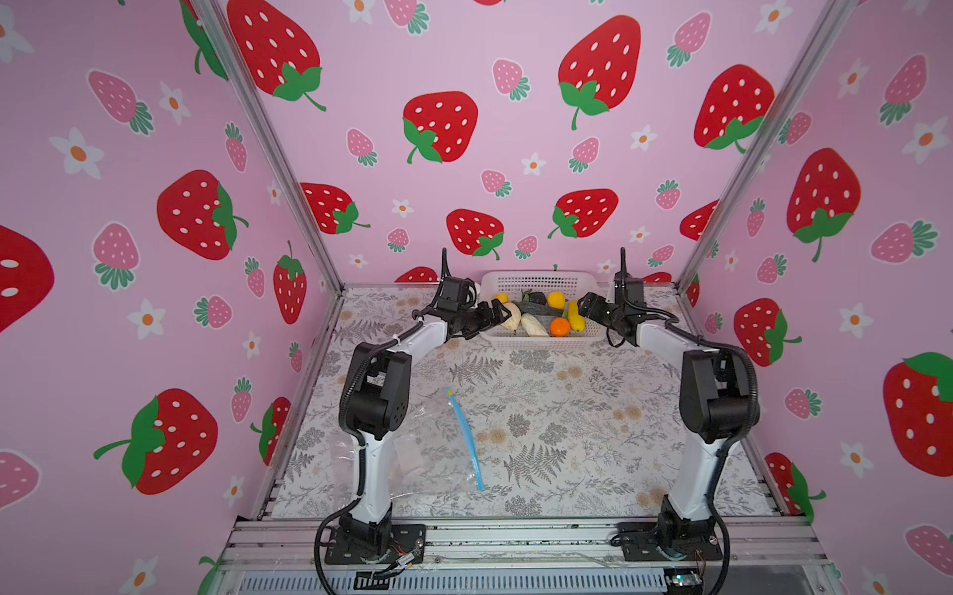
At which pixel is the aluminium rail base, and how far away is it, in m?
(259, 556), 0.747 m
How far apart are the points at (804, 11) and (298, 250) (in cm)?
129.5
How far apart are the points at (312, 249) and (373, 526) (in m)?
0.82
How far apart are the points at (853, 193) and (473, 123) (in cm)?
78.5
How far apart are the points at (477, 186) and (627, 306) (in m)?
0.52
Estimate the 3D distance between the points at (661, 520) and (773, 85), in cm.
97.1
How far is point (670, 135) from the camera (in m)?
0.91
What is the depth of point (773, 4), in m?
0.71
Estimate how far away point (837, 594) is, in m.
0.73
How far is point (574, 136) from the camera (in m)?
0.90
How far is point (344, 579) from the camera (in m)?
0.72
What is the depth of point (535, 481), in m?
0.84
